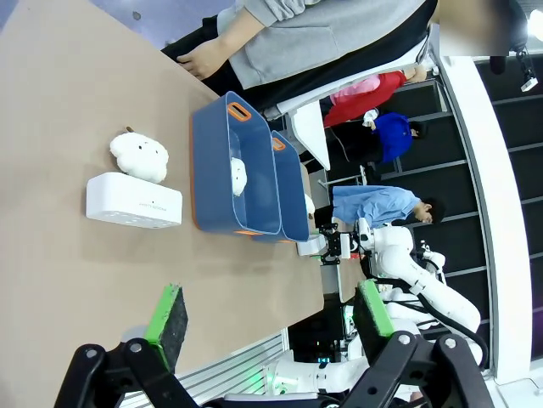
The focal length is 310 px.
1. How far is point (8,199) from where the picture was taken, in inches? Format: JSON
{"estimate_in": 10.0}
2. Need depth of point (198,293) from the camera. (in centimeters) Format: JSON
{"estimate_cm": 53.9}
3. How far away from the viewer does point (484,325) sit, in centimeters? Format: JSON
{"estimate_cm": 328.0}
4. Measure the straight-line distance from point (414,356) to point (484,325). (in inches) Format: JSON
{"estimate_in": 179.7}
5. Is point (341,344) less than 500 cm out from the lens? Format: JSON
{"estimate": true}
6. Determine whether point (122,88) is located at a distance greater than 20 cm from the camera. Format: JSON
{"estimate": true}
